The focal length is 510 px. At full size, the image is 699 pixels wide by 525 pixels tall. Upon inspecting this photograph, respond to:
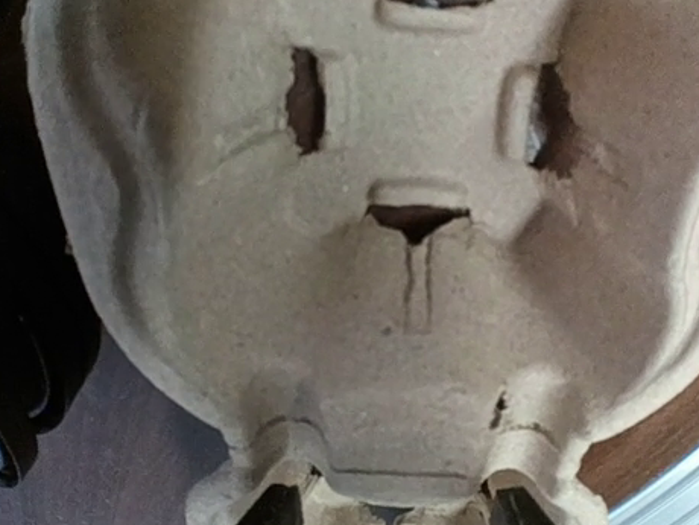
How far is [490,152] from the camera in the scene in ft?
0.32

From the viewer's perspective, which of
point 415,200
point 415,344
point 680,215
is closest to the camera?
point 680,215

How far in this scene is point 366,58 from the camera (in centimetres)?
9.0

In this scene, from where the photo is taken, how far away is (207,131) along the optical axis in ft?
0.23

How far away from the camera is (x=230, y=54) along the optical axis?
0.07 meters

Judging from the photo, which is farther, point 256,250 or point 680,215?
point 256,250

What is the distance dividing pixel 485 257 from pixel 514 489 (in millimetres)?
45

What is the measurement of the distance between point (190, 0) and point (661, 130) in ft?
0.22

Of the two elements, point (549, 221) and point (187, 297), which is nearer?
point (187, 297)

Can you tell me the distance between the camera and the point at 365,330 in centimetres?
8.7

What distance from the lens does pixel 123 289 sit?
0.07m

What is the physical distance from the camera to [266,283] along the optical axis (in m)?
0.09

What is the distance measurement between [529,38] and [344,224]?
0.169ft

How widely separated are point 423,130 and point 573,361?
52mm

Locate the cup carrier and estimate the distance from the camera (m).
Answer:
(408,171), 0.102 m

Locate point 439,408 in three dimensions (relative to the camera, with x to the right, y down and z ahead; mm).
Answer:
(14, 23, 78)

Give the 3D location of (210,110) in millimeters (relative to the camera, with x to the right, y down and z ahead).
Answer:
(-20, -22, 70)

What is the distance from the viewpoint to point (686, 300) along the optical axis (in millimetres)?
64
